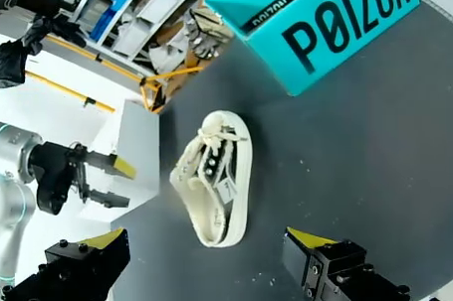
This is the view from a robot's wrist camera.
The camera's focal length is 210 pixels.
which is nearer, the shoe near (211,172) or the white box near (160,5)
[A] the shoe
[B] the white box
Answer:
A
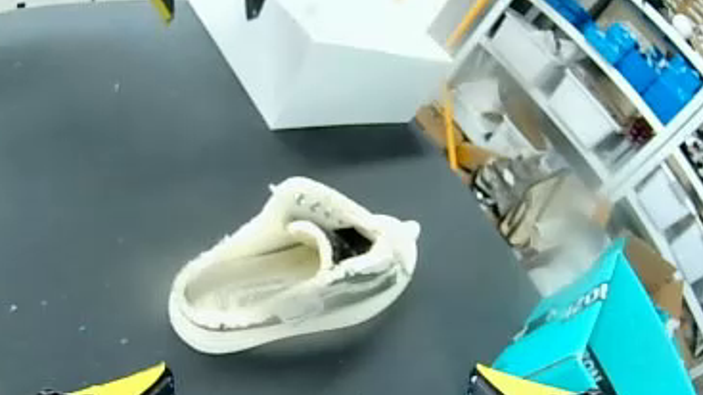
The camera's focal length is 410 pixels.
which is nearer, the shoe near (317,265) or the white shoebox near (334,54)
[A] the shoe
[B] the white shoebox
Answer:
A
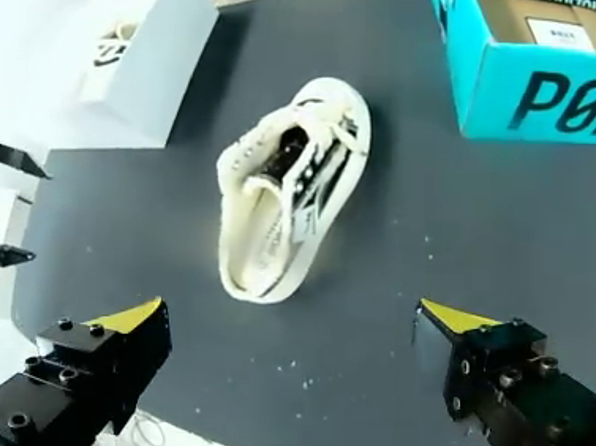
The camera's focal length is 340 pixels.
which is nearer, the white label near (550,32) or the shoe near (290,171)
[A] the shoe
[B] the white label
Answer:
A
